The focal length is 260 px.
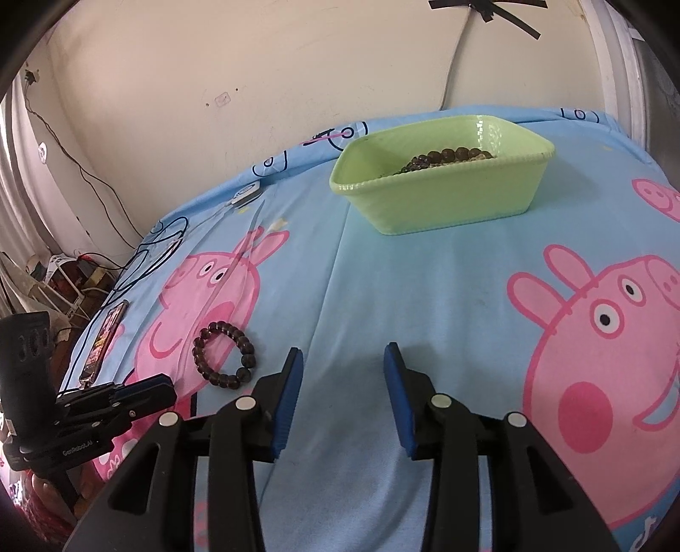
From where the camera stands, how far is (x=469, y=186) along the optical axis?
14.4 cm

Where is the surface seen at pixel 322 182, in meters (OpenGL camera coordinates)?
(-0.027, 0.152, -0.348)

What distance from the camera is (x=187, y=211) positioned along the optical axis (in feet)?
1.83

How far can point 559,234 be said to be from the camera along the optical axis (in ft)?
0.44

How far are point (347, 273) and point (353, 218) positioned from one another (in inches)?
3.04

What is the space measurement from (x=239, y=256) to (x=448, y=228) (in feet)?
0.71

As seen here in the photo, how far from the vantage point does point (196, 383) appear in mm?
164

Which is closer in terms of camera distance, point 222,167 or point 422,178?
point 422,178

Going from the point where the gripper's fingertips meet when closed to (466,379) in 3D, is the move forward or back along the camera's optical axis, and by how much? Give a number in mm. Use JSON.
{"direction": "back", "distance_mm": 24}

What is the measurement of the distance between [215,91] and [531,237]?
567mm

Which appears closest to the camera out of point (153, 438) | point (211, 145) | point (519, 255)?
point (153, 438)

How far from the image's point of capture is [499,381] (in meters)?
0.10

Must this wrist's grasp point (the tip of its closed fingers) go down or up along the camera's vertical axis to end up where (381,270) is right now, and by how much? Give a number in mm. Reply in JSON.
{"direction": "up", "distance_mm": 50}

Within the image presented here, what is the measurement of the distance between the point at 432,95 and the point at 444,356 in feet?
1.40

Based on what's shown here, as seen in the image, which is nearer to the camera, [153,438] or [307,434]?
[153,438]

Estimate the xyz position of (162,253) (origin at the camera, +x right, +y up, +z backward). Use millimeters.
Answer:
(-384, 78, -458)

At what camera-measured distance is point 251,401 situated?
3.12 inches

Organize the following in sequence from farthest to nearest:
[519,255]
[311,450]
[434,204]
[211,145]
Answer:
[211,145] → [434,204] → [519,255] → [311,450]

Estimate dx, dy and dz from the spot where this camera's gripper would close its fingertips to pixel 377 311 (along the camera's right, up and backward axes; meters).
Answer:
(0.020, 0.023, -0.023)

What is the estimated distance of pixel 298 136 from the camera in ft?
1.40

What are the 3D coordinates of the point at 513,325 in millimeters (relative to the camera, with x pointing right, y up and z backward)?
(87, -18, -111)

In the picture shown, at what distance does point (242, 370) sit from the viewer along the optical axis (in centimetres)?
15.3

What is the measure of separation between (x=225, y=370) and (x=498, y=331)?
0.17 m

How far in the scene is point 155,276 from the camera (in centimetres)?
37.3

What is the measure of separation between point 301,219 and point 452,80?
1.154ft

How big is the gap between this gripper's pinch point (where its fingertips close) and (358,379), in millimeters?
12

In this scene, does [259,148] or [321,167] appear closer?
[321,167]
